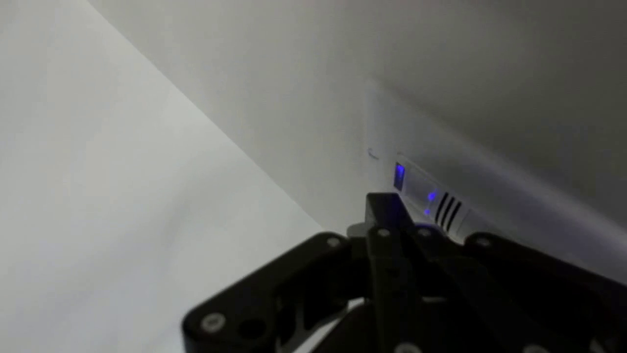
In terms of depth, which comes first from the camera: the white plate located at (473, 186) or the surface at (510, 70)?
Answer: the surface at (510, 70)
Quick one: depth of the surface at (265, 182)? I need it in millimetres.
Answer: 365 millimetres
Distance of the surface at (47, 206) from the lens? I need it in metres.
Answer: 0.361 metres
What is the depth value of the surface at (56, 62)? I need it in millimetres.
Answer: 484 millimetres
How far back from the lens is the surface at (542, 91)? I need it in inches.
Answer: 3.8 inches
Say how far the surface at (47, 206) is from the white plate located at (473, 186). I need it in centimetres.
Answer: 40.0 centimetres
